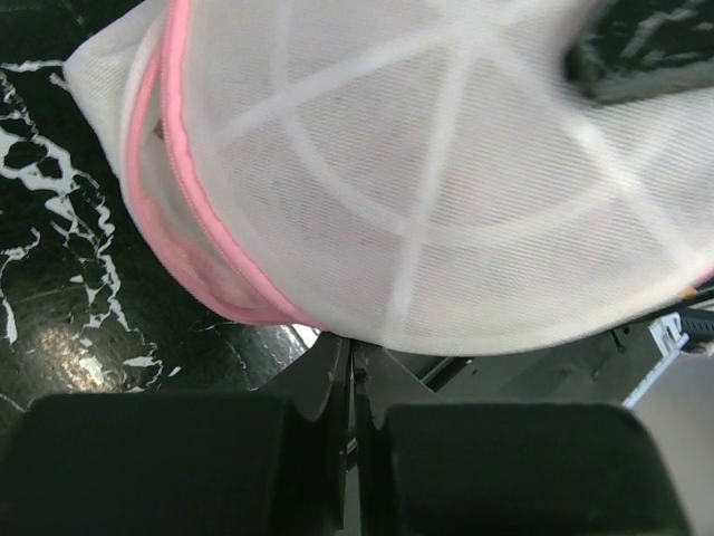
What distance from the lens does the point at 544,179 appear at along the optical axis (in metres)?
0.088

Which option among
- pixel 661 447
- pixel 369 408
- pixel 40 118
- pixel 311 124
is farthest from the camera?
pixel 661 447

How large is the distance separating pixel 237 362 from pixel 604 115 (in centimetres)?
19.6

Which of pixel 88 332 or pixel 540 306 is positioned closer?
pixel 540 306

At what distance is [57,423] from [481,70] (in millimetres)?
87

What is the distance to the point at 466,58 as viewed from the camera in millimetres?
85

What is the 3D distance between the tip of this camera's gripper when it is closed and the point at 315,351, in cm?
3.7

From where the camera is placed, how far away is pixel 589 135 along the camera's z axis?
0.084 metres

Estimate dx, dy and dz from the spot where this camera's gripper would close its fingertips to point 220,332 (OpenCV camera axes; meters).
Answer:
(-0.069, 0.011, 0.072)

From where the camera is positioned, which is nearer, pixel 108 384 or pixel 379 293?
pixel 379 293

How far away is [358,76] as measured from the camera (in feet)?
0.300

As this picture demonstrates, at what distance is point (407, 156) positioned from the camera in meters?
0.093

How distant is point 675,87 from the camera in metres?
0.078

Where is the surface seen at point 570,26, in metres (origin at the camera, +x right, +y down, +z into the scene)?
(0.040, -0.046, 0.081)

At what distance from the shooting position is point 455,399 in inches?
10.84

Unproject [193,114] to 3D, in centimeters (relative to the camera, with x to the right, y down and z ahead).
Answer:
(-4.1, -4.0, 10.9)

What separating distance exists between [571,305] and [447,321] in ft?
0.090

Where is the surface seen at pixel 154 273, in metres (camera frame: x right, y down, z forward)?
(-0.099, 0.000, 0.209)

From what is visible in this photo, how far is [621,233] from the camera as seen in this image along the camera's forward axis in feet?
0.295

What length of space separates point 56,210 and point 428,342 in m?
0.181

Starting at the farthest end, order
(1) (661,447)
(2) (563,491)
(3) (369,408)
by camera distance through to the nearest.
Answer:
1. (1) (661,447)
2. (3) (369,408)
3. (2) (563,491)

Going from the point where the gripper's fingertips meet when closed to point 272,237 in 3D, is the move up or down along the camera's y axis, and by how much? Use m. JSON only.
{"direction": "up", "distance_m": 0.028}

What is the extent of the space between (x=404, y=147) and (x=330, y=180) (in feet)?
0.060

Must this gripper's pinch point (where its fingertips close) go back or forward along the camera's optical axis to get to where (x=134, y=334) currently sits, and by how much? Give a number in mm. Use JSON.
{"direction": "forward", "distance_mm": 58}

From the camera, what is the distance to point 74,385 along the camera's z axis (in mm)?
198

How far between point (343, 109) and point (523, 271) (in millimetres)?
53

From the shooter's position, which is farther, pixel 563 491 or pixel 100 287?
pixel 100 287
